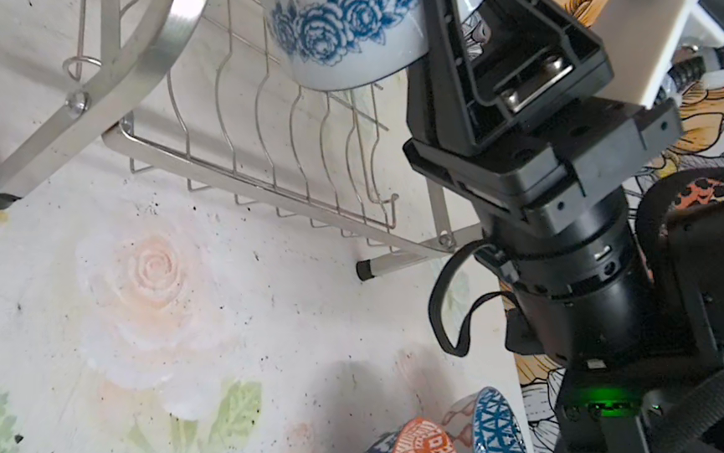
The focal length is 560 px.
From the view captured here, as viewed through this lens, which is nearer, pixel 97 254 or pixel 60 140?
pixel 60 140

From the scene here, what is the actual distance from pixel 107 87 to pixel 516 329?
9.41 inches

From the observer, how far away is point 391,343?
19.73 inches

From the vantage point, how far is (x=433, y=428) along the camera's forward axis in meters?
0.405

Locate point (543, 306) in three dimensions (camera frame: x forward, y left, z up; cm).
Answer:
(28.0, -7.9, -3.3)

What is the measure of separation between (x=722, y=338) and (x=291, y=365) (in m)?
0.228

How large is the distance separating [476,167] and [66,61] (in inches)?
8.42

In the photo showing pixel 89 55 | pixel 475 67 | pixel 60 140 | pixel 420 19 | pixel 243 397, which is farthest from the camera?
pixel 243 397

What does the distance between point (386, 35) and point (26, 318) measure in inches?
7.44

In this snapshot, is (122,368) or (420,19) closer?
(420,19)

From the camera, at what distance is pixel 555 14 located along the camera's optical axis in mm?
228

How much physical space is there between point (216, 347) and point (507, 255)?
166 millimetres

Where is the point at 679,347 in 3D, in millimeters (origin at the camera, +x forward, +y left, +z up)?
(281, -135, -49)

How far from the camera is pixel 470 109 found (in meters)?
0.227

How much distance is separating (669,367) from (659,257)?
0.047 m

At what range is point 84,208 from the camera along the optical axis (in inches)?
10.41

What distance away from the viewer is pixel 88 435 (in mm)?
239

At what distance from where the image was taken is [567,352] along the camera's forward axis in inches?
11.51

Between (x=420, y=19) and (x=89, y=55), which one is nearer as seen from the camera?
(x=420, y=19)

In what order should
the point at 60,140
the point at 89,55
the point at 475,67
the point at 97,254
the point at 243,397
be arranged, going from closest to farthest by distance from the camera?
the point at 60,140
the point at 475,67
the point at 97,254
the point at 89,55
the point at 243,397

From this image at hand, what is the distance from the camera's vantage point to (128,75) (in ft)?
0.551

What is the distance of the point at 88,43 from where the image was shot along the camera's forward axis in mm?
290

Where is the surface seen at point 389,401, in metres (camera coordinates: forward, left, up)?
(0.473, -0.017, -0.131)
